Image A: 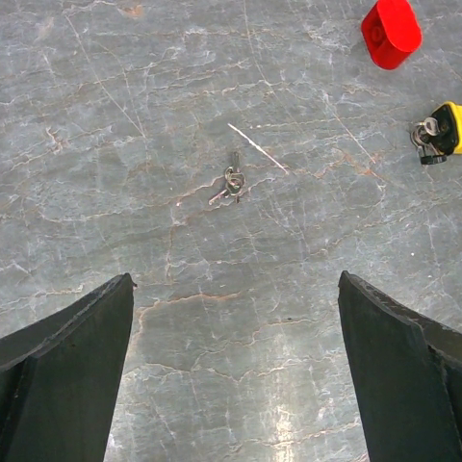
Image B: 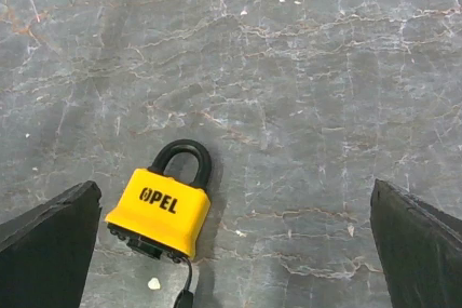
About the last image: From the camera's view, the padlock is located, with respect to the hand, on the left.
